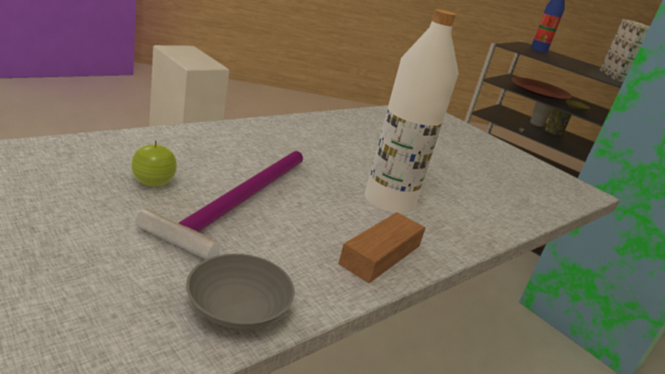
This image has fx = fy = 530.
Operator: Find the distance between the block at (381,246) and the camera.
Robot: 687mm
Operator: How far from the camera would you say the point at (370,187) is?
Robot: 861mm
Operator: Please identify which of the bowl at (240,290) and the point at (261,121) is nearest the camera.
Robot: the bowl at (240,290)
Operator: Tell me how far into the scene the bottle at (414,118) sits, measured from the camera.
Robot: 778mm
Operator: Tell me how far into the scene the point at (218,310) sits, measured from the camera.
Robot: 568mm
